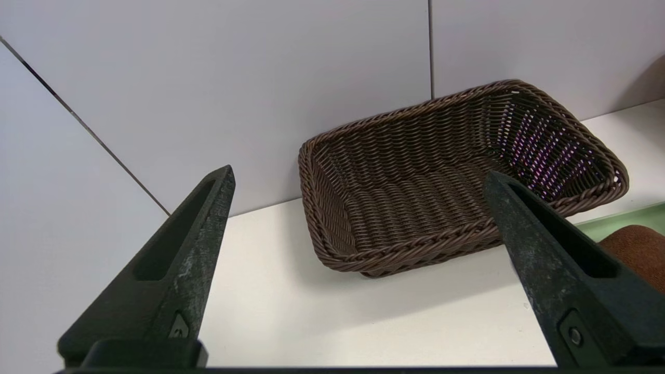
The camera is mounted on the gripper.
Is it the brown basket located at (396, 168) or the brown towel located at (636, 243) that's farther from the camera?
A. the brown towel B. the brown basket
B
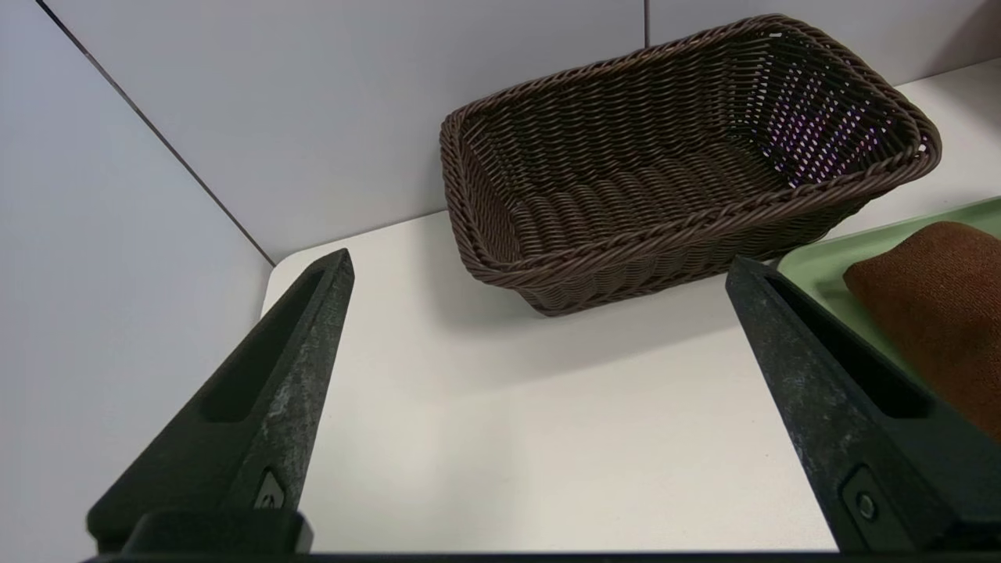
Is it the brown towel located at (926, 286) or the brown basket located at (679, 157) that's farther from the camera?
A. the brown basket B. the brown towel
A
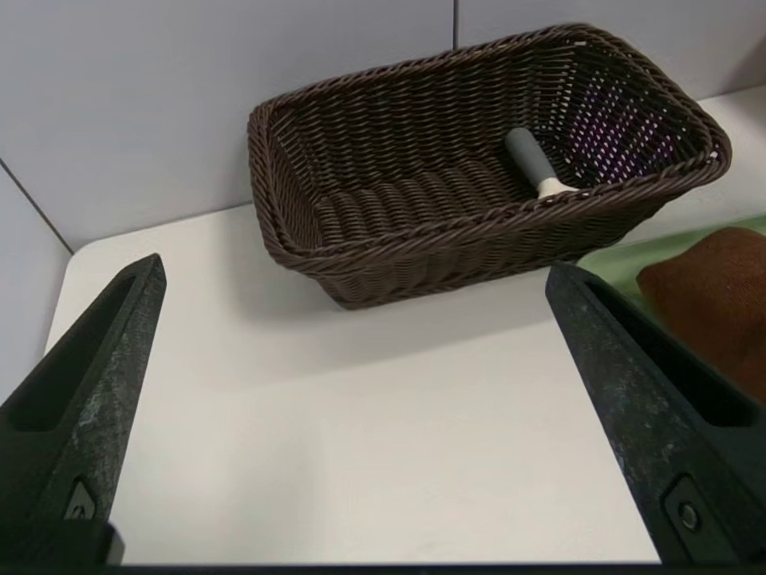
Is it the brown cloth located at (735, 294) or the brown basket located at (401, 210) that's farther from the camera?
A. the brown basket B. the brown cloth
A
